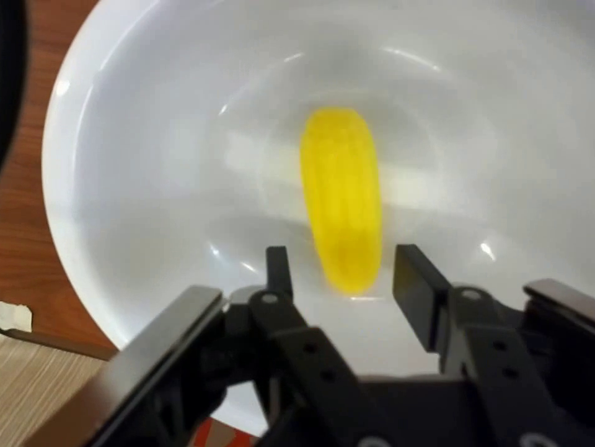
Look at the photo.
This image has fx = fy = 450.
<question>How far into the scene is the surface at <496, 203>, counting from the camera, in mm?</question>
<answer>Roughly 203 millimetres.</answer>
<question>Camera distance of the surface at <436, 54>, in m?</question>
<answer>Roughly 0.175 metres.</answer>
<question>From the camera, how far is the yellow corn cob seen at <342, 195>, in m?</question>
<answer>Roughly 0.189 metres.</answer>
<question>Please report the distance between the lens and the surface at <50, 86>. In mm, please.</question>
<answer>Roughly 212 millimetres.</answer>
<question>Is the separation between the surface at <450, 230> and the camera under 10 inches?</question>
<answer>Yep.</answer>
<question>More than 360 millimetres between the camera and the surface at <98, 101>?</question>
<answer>Nope.</answer>
